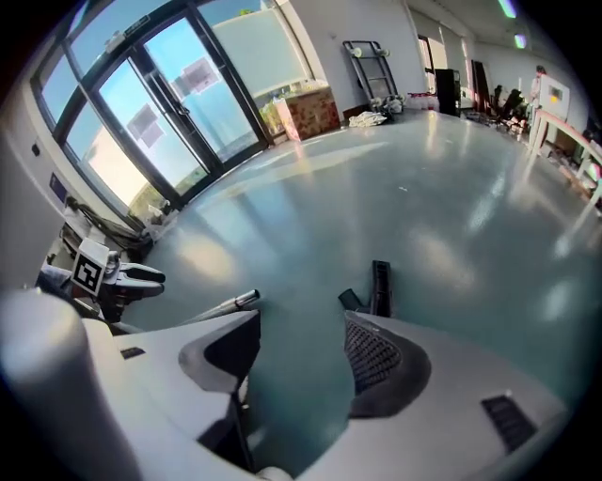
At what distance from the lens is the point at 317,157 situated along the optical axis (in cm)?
91.6

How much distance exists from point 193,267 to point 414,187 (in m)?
1.09

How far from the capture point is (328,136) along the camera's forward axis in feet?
3.93

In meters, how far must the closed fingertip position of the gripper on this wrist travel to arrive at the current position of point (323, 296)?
0.26

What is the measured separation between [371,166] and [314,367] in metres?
0.82

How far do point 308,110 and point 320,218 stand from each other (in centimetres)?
150.9

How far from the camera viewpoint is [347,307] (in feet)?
0.98

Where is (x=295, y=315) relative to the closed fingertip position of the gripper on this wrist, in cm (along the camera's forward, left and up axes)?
(23.0, 0.2, -12.8)

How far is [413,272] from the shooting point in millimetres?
288

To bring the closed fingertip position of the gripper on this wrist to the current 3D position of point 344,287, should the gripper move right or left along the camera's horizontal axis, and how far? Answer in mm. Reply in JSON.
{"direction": "right", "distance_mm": 118}

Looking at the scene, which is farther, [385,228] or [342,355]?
[385,228]

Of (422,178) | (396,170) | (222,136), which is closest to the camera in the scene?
(422,178)

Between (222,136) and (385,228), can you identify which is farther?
(222,136)

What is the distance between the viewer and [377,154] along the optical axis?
68.1 cm

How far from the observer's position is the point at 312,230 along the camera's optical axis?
0.50 metres

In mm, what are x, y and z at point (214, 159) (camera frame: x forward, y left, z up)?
(1565, 1110, 1104)

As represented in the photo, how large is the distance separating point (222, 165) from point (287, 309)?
2052mm

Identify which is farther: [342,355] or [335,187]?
[335,187]

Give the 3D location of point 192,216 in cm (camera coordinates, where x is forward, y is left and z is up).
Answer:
(123.1, 107.3, 26.7)

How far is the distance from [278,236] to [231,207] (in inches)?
22.68

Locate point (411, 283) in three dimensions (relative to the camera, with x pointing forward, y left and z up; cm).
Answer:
(27.7, -26.1, -9.4)

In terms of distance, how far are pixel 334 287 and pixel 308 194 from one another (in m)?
0.46

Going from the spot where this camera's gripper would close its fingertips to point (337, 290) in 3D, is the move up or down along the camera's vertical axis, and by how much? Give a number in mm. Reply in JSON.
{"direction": "down", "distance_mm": 65}

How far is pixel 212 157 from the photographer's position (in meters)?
1.53

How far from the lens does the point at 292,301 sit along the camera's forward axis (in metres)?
0.36

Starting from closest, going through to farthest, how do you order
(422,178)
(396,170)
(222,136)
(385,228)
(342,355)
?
(342,355) → (385,228) → (422,178) → (396,170) → (222,136)

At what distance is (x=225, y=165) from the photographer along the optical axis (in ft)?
5.53
